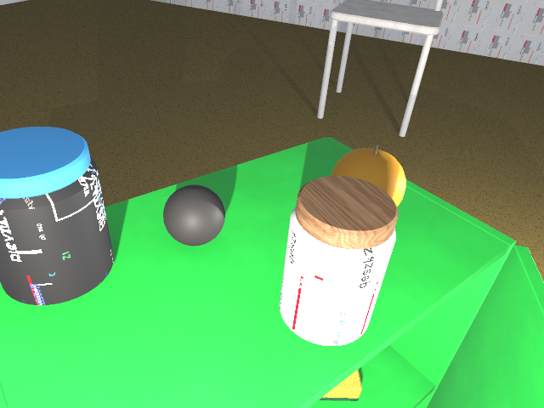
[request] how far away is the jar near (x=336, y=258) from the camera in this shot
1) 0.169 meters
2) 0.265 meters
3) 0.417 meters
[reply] 2)
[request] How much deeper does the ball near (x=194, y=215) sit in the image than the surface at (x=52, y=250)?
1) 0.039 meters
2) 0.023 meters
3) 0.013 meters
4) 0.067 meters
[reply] 4)
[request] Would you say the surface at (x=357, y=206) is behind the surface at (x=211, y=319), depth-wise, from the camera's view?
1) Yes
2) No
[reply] 2)
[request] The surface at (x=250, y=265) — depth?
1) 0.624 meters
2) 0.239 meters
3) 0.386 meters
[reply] 3)
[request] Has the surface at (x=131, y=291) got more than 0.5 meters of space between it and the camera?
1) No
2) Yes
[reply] 1)
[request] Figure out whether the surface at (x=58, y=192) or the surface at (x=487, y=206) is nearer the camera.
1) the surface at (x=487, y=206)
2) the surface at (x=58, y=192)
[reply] 2)
